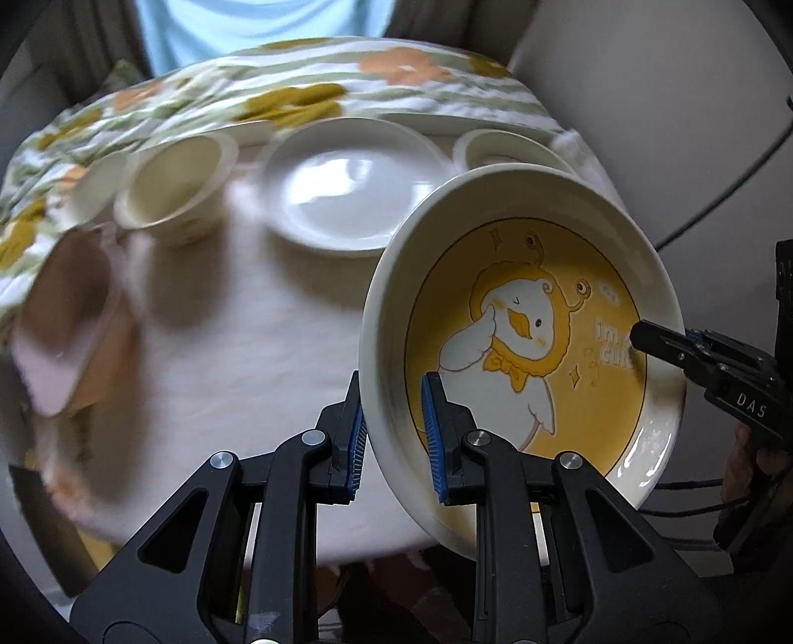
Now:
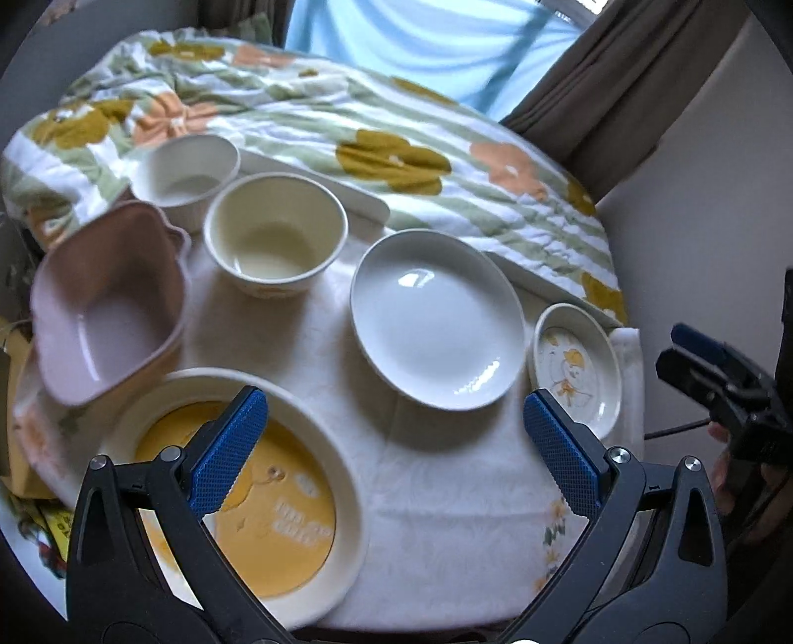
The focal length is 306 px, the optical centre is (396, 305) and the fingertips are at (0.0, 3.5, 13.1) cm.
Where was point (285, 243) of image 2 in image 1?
[191, 195]
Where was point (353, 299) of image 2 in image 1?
[267, 208]
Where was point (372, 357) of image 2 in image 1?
[304, 241]
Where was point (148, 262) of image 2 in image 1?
[96, 278]
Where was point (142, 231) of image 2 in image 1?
[80, 254]
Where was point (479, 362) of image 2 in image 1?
[408, 204]
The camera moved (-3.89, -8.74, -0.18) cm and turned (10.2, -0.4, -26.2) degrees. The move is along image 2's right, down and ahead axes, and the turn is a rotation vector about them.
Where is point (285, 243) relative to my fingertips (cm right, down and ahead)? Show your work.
Match in image 1: (191, 195)
Lens distortion: too large to triangulate
Estimated depth ≈ 26.6 cm
Right of the camera ≈ -10.2 cm
Down from the camera ≈ -5.7 cm
From the fingertips = (right, down, depth) − fingertips = (-10.2, -5.7, 26.6) − (0.0, 3.5, 13.1) = (-10.2, -9.2, 13.5) cm
Would closing now pinch that exact spot? no
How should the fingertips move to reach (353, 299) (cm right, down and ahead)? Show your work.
Match in image 1: (267, 208)
Lens distortion: too large to triangulate
Estimated depth ≈ 25.9 cm
Right of the camera = (x − centre x) × depth / focal length = (353 − 396) × 25.9 / 306 = -3.6 cm
Down from the camera = (y − centre y) × depth / focal length = (299 − 305) × 25.9 / 306 = -0.5 cm
From the fingertips = (right, down, depth) − fingertips = (-3.6, -0.5, 25.9) − (0.0, 3.5, 13.1) = (-3.6, -4.0, 12.8) cm
Would closing now pinch that exact spot? no
